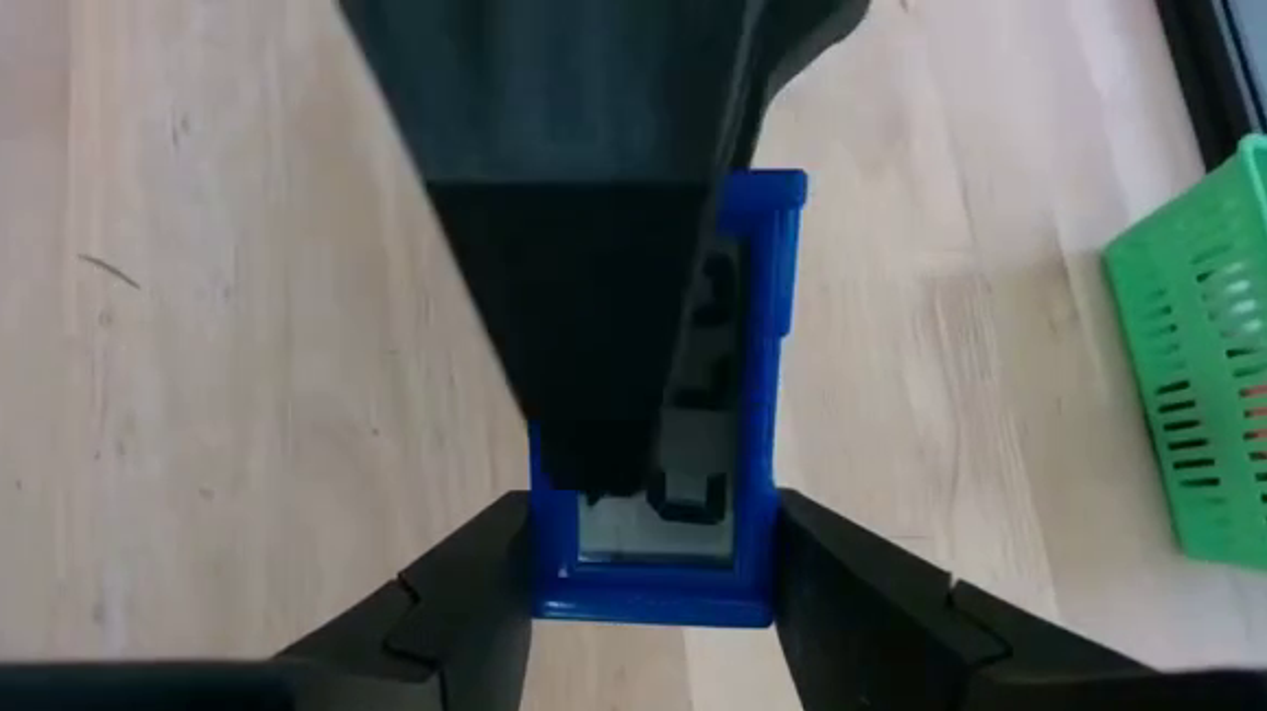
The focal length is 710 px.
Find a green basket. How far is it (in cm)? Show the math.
Position in the image: (1191, 263)
Endpoints: (1190, 191), (1190, 554)
Apparent span = 554 - 191 = 363 px
True span ≈ 13.0 cm
Depth = focal length · true span / apparent span = 710 · 13.0 / 363 = 25.4 cm
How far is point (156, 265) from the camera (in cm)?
16.0
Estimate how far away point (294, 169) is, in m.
0.176
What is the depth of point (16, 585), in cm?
13.9
